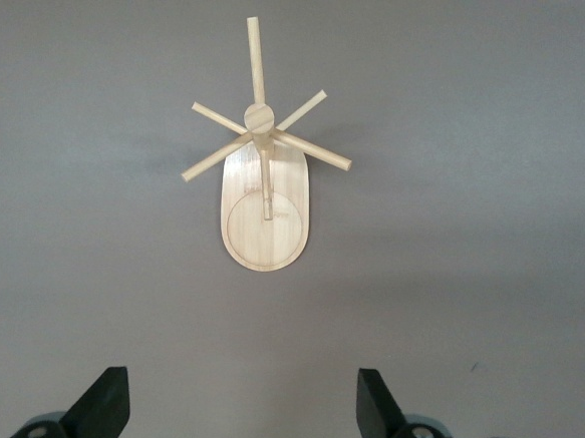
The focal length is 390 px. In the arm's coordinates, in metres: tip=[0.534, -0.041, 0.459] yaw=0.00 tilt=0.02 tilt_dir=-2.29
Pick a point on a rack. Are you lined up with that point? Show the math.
Rack: at (264, 190)
Spot straight below the gripper: (265, 253)
Gap right in the picture ≈ 0.004 m
Gap up in the picture ≈ 0.094 m
Picture right, in the arm's axes = (cos(yaw), sin(yaw)) = (cos(0.00), sin(0.00)) = (1.000, 0.000)
Picture up, in the arm's axes = (-sin(yaw), cos(yaw)) = (0.000, 1.000)
Move = gap right · picture right + gap up · picture up = 0.004 · (1.000, 0.000) + 0.094 · (0.000, 1.000) = (0.004, 0.094) m
Target = tip + move = (0.534, -0.041) + (0.004, 0.094) = (0.538, 0.053) m
Length of the move = √(0.004² + 0.094²) = 0.094 m
Lined up (within 0.02 m)? 0.094 ≥ 0.02, so no
